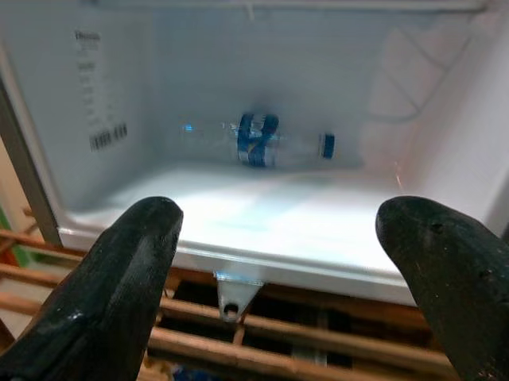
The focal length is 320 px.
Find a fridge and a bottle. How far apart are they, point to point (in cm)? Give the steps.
Fridge: pixel (126, 94), depth ≈ 37.6 cm
Bottle: pixel (262, 147), depth ≈ 37.9 cm
Difference in the image plane ≈ 17.3 cm
Depth difference = 37.9 − 37.6 = 0.3 cm
Total distance = √(difference in the image plane² + depth difference²) = √(17.3² + 0.3²) = 17.3 cm
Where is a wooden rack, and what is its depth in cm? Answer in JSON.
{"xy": [387, 341], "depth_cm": 26.1}
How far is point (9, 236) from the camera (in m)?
0.321
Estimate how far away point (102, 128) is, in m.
0.348
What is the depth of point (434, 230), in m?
0.075
